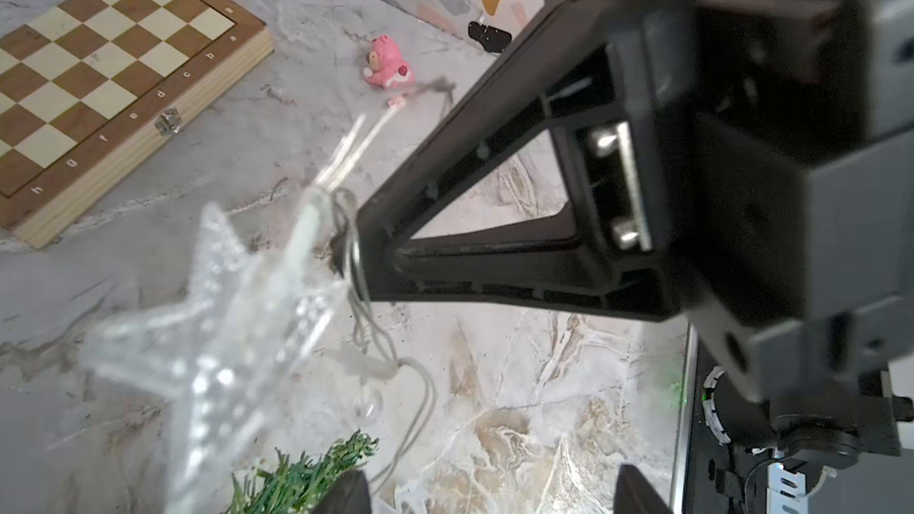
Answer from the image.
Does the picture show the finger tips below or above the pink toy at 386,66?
Below
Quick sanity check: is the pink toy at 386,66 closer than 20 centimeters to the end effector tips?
No
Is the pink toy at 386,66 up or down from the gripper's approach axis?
Up
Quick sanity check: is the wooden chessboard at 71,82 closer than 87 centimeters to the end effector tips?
Yes
